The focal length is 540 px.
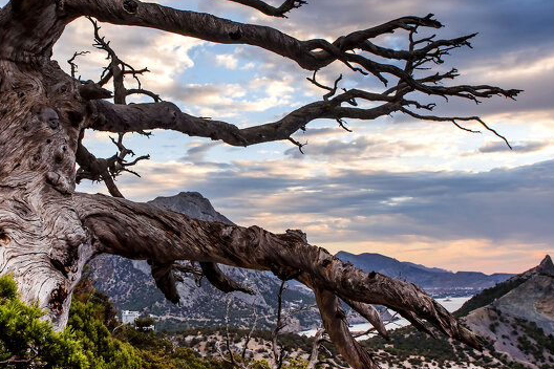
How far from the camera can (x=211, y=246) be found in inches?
219

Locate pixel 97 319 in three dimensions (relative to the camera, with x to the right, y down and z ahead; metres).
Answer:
(-1.82, 1.34, 5.30)

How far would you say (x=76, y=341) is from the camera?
286 cm

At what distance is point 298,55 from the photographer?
691 centimetres

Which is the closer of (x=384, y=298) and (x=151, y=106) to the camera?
(x=384, y=298)

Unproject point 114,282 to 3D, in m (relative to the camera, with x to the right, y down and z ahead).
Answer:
(-22.64, 13.39, 72.97)

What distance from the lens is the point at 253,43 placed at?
6432 millimetres

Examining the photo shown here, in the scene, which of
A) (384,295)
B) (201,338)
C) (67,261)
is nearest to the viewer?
(67,261)

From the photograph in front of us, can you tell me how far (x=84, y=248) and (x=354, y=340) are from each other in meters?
3.01

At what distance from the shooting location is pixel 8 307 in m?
2.65

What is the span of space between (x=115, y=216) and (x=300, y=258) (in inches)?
74.2

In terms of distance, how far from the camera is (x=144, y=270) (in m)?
74.2

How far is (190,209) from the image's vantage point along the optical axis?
76.4 feet

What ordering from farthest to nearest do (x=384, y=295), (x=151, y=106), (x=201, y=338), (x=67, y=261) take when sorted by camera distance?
1. (x=201, y=338)
2. (x=151, y=106)
3. (x=384, y=295)
4. (x=67, y=261)

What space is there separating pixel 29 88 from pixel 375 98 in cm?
455

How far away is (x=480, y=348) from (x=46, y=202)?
402cm

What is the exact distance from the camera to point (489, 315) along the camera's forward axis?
6837cm

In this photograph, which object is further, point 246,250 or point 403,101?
point 403,101

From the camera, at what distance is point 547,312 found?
260 ft

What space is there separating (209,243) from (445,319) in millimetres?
2278

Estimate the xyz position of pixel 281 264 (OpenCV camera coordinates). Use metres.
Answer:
(-0.01, 0.78, 5.62)

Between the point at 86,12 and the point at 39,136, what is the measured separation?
1.51 m
